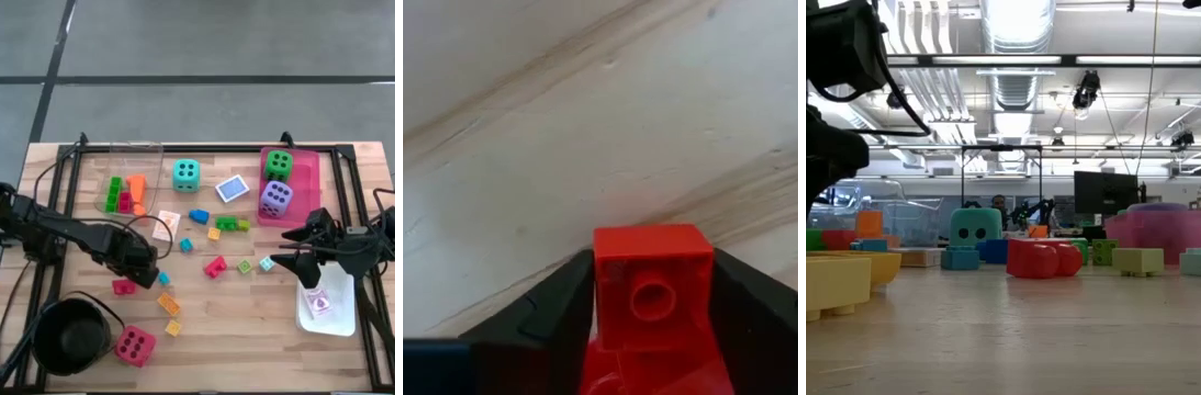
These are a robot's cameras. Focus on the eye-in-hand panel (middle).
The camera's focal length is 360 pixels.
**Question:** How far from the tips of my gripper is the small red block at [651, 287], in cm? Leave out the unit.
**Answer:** 1.7

